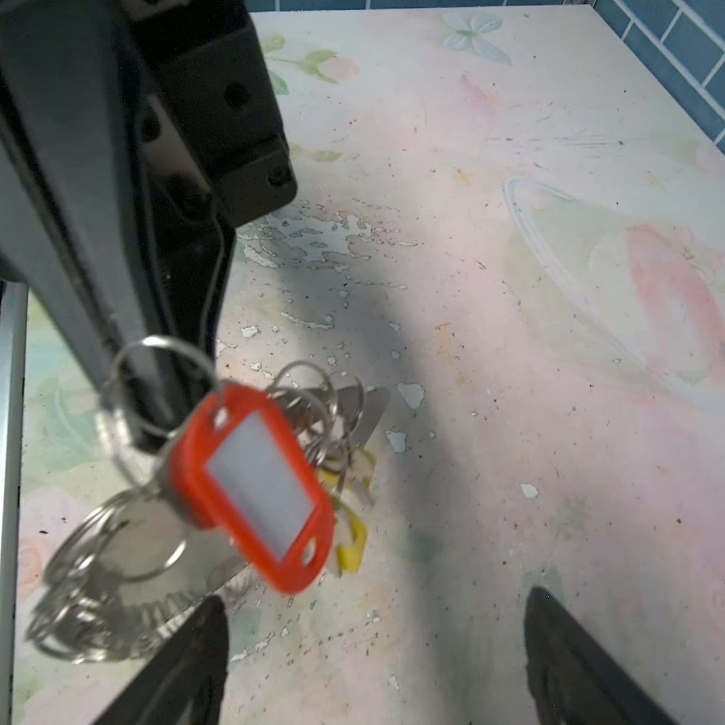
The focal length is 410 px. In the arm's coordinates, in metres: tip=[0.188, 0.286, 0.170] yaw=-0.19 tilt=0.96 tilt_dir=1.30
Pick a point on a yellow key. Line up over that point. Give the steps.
Yellow key: pixel (354, 550)
Going straight down, the gripper lands at: (332, 612)
Error right in the image ~ 0.013 m
Error up in the image ~ 0.030 m
Image right, in the arm's axes = (cos(yaw), sin(yaw)) = (cos(-0.19), sin(-0.19)) = (0.982, -0.189)
Image up, in the arm's axes = (-sin(yaw), cos(yaw)) = (0.189, 0.982)
Move = error right * image right + error up * image up = 0.013 * (0.982, -0.189) + 0.030 * (0.189, 0.982) = (0.018, 0.027) m
Goal = tip + move = (0.188, 0.286) + (0.018, 0.027) = (0.206, 0.313) m
Distance to move = sqrt(0.018**2 + 0.027**2) = 0.032 m
Already lined up (within 0.02 m)? 0.032 >= 0.02, so no
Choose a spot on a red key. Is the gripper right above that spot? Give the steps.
Red key: pixel (258, 490)
Going straight down, the gripper lands at: (332, 612)
Error right in the image ~ -0.023 m
Error up in the image ~ 0.018 m
Image right, in the arm's axes = (cos(yaw), sin(yaw)) = (cos(-0.19), sin(-0.19)) = (0.982, -0.189)
Image up, in the arm's axes = (-sin(yaw), cos(yaw)) = (0.189, 0.982)
Move = error right * image right + error up * image up = -0.023 * (0.982, -0.189) + 0.018 * (0.189, 0.982) = (-0.019, 0.022) m
Goal = tip + move = (0.188, 0.286) + (-0.019, 0.022) = (0.169, 0.308) m
Distance to move = sqrt((-0.019)**2 + 0.022**2) = 0.029 m
Lined up (within 0.02 m)? 0.029 >= 0.02, so no
